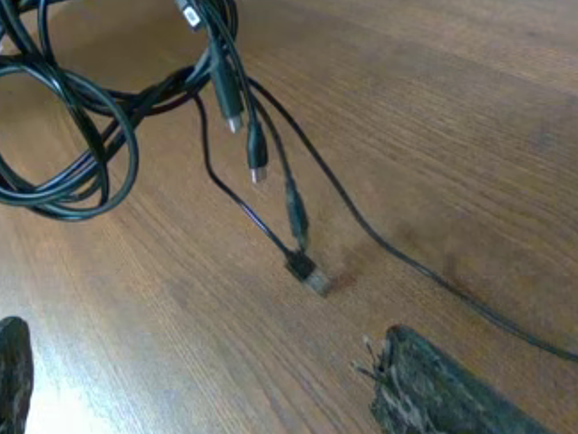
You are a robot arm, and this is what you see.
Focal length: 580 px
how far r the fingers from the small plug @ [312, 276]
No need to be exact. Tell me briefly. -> My estimate: 287 millimeters.
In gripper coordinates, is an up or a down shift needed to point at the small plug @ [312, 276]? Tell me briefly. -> Shift down.
